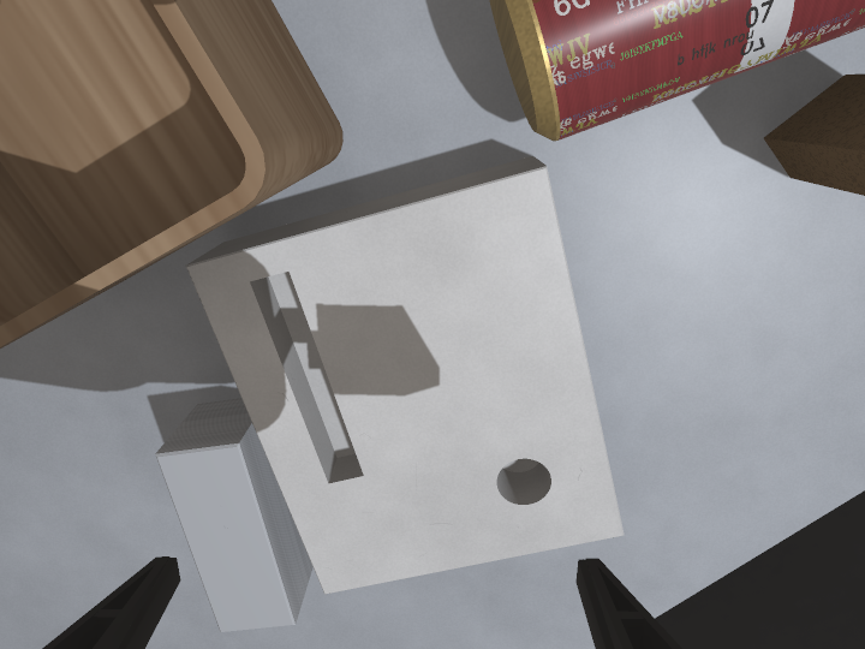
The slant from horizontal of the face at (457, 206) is 0 deg.
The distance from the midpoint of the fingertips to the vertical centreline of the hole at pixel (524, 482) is 5 cm.
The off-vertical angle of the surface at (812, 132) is 0 deg.
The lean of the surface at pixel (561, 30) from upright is 88 deg.
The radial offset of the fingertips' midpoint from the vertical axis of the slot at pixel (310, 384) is 3 cm.
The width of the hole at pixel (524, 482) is 2 cm.
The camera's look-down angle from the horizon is 70 deg.
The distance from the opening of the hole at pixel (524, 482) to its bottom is 2 cm.
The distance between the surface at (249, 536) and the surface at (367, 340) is 8 cm.
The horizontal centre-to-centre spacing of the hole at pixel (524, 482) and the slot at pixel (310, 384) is 8 cm.
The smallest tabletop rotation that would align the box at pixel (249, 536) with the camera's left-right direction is 81 deg.
